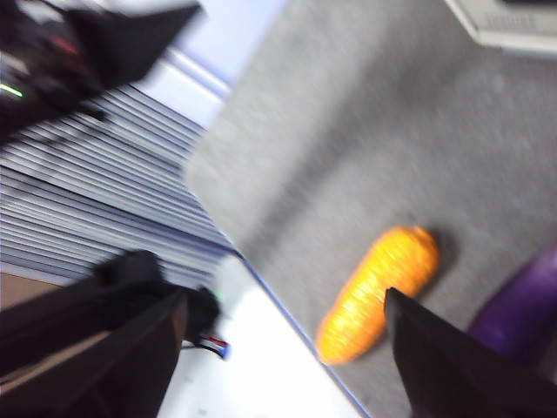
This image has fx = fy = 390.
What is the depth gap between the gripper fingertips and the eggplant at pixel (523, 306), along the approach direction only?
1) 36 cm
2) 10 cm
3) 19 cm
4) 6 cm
2)
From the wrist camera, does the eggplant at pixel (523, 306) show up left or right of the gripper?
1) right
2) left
1)
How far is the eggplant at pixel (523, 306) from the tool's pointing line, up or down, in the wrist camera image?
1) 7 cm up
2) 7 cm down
2)
